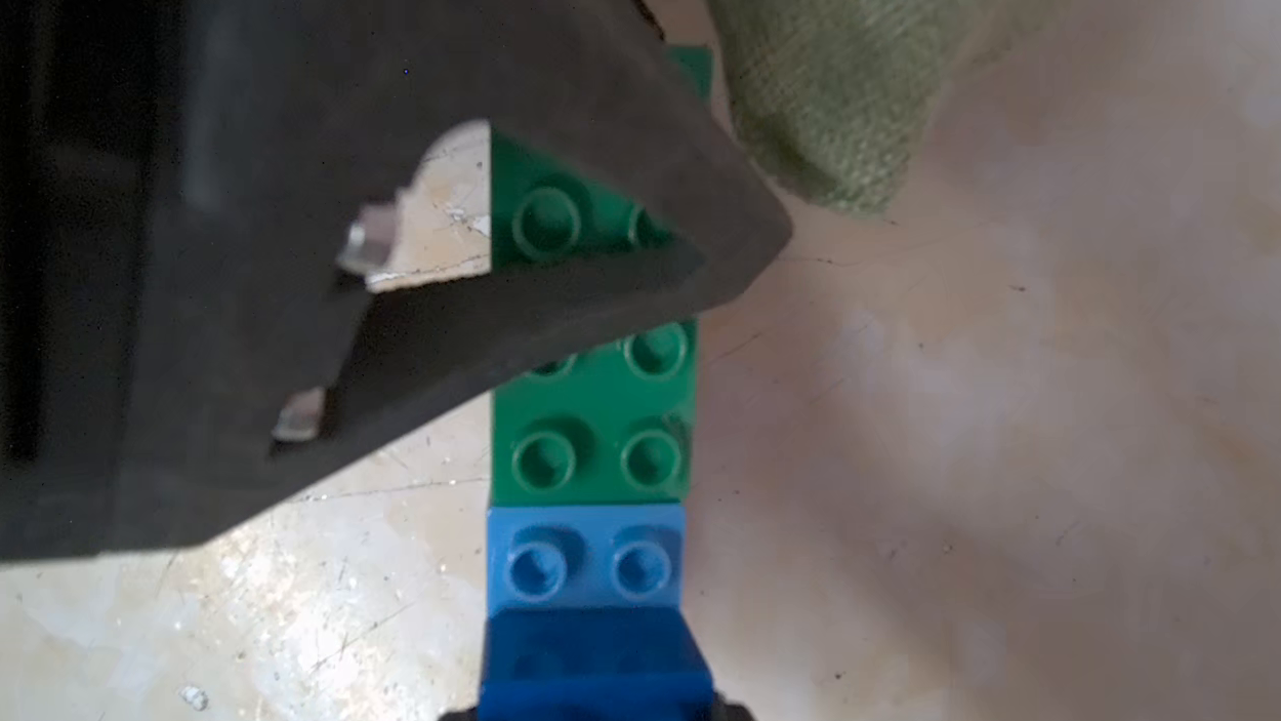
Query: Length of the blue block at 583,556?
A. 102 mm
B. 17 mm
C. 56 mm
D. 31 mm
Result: D
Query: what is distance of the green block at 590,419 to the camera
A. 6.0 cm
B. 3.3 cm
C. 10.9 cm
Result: C
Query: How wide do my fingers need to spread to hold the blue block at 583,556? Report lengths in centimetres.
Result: 1.6 cm
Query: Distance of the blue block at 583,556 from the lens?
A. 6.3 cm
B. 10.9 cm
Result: B
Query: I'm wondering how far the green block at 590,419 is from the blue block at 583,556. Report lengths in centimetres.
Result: 2.0 cm
